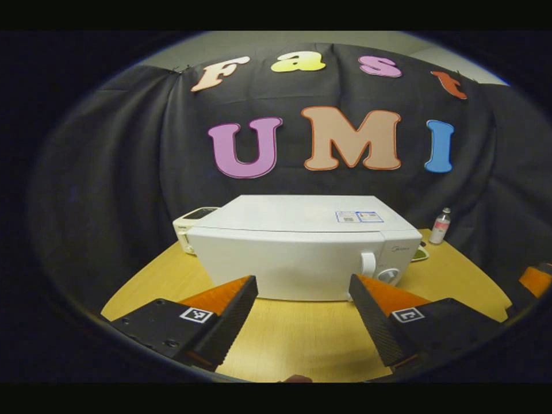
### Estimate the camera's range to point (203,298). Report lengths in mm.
104

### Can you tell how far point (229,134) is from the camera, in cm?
65

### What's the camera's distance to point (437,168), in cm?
49

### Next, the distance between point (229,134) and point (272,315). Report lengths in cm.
69

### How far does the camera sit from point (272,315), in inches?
13

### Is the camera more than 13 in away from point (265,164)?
Yes.

